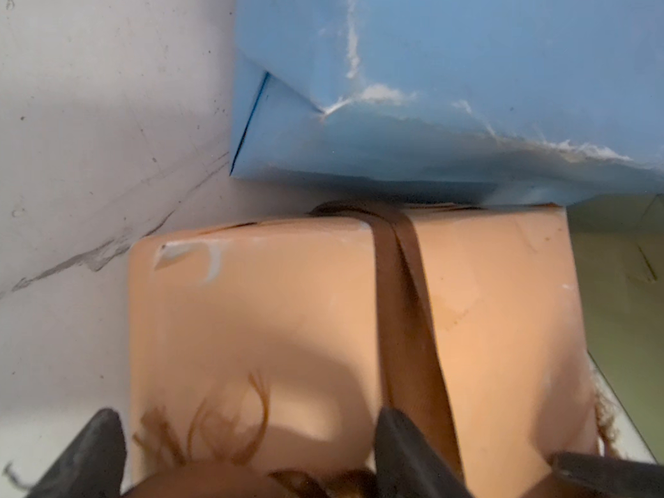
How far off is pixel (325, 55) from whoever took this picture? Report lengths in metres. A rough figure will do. 0.09 m from the camera.
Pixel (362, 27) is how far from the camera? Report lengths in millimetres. The depth is 93 mm.
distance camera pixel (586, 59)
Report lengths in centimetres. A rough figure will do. About 12 cm.
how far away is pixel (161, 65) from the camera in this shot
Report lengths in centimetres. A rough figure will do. The depth is 14 cm.
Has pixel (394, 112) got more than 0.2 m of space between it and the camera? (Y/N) N
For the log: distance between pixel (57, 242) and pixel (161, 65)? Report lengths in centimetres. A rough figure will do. Roughly 7 cm.
